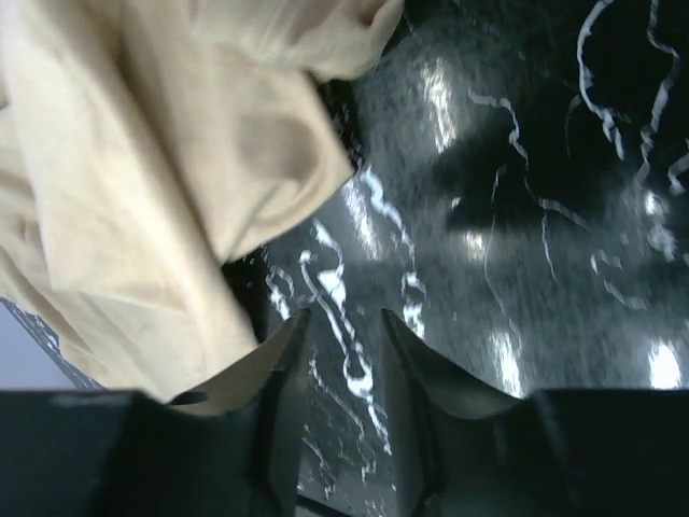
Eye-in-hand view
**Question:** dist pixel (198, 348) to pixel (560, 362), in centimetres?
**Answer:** 27.0 centimetres

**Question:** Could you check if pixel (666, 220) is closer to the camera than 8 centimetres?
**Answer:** no

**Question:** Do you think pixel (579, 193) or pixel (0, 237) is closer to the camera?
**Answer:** pixel (579, 193)

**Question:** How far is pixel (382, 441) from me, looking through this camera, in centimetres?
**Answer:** 27.3 centimetres

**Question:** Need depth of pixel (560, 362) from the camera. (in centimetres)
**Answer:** 16.5 centimetres

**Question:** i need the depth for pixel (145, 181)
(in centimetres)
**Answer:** 17.9 centimetres

